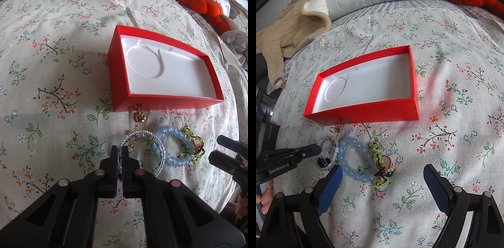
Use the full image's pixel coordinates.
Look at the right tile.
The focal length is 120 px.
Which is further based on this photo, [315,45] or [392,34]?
[315,45]

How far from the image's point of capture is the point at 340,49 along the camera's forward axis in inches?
13.24

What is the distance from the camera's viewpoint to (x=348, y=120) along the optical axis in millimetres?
178

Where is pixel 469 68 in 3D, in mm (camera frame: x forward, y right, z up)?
(148, 158, 105)

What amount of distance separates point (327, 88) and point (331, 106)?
0.05 meters

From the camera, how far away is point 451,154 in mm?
126

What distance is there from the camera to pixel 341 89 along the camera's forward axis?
186mm

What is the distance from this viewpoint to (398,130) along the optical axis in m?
0.16

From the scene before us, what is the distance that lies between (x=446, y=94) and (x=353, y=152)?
0.546 feet

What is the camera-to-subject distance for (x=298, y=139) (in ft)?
0.81

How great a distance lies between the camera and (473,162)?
4.29 inches

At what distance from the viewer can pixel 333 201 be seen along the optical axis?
0.510 feet

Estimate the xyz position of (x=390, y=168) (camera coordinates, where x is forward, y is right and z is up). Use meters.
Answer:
(0.136, 0.013, -0.054)

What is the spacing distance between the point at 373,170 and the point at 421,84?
0.488ft

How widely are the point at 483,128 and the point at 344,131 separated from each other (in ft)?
0.72

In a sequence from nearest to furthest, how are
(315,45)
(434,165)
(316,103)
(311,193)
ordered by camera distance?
(311,193) → (434,165) → (316,103) → (315,45)

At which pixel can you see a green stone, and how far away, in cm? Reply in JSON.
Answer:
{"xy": [389, 174], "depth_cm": 13.7}

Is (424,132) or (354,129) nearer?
(424,132)
